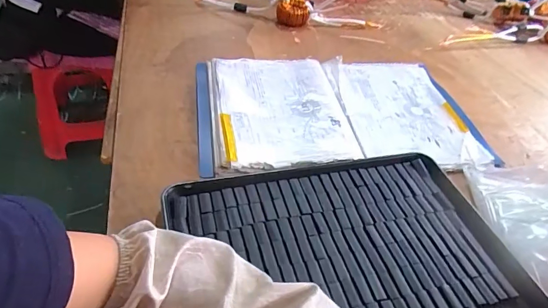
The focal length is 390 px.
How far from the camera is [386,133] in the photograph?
66.3 cm

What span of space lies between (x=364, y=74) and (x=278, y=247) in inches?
18.15

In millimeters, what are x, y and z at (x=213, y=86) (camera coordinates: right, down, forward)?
(-105, -116, 683)

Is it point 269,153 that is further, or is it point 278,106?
point 278,106

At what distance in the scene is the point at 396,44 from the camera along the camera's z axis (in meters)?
0.937

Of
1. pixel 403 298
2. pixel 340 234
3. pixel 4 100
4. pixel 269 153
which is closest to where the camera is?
pixel 403 298

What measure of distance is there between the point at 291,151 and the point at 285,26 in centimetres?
50.6

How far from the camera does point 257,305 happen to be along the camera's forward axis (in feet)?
1.013

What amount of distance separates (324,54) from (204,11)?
1.067ft

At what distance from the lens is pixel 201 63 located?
759 mm

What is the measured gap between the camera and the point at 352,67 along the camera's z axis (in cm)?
80.7

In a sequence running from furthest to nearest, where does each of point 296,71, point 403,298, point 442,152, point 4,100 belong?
point 4,100, point 296,71, point 442,152, point 403,298

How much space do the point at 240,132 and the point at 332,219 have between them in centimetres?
20.1

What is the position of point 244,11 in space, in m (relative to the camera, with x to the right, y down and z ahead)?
(-0.074, -0.361, 1.001)

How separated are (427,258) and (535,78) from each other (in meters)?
0.667

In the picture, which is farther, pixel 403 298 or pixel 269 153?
pixel 269 153

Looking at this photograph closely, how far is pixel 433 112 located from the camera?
732 mm

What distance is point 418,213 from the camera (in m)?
0.518

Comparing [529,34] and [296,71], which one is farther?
[529,34]

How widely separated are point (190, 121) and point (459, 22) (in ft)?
2.810

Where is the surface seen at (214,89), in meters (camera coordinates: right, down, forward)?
(-0.102, -0.111, 0.678)

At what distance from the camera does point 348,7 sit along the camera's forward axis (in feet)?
3.411

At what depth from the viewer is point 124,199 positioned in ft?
1.637
